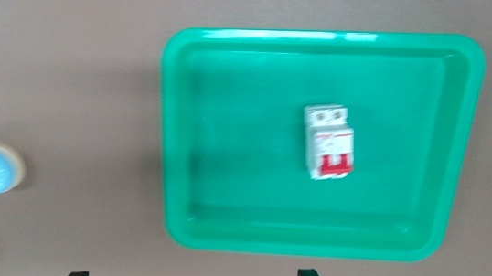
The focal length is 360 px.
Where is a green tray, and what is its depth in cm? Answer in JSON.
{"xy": [242, 194], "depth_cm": 44.4}
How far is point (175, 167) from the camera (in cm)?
41.6
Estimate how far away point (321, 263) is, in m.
0.47
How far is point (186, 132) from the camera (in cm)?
42.2
